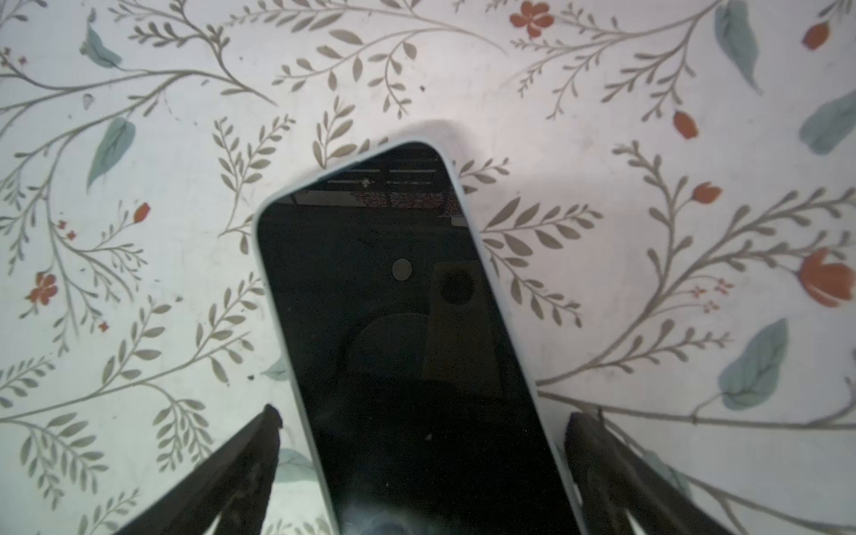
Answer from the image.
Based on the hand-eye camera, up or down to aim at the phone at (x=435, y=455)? down
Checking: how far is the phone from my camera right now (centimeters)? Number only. 10
